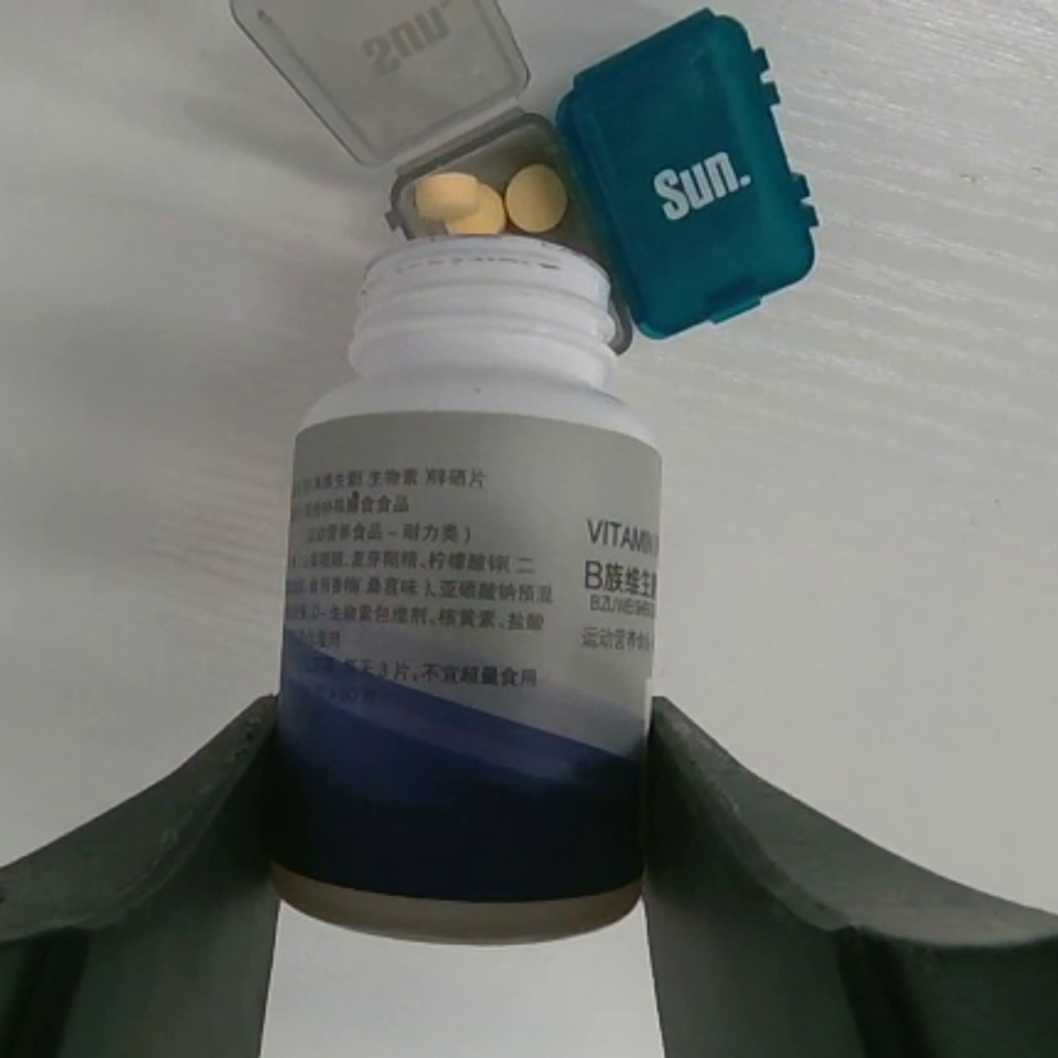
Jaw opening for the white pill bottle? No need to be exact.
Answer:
0.05 meters.
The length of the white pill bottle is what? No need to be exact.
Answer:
0.08 meters.
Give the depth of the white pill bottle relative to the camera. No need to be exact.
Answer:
0.11 meters.
